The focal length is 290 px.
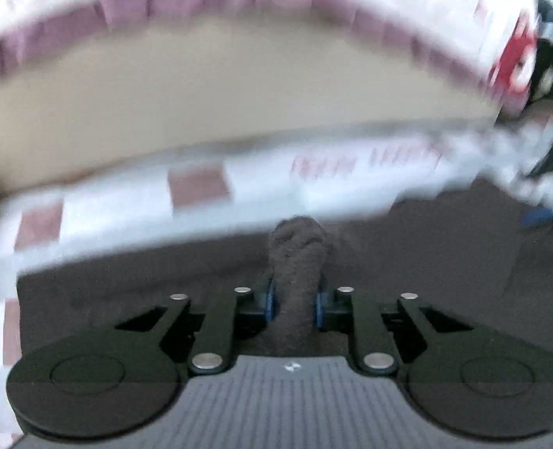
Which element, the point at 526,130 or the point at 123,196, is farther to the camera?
the point at 526,130

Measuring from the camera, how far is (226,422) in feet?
0.147

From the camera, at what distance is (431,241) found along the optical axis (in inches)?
11.01

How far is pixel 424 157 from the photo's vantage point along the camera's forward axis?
1.430 feet

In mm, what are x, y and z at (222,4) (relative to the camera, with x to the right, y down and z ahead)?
(-59, -221, 235)

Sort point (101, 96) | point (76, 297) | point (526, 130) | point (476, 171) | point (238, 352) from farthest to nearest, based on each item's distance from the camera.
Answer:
point (526, 130) > point (476, 171) > point (101, 96) > point (76, 297) > point (238, 352)

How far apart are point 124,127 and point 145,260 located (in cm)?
17.5

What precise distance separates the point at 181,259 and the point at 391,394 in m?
0.229

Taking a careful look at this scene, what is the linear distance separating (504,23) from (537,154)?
1.347ft

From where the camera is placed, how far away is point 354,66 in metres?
0.358

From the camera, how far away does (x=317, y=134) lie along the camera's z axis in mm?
430

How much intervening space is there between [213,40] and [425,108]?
399mm

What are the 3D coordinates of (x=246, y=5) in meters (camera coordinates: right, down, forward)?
(-0.033, -0.216, 0.232)

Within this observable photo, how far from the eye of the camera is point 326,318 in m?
0.096

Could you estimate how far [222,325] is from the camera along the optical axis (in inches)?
3.09

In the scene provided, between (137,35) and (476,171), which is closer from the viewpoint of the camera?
(137,35)

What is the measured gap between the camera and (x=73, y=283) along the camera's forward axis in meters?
0.219
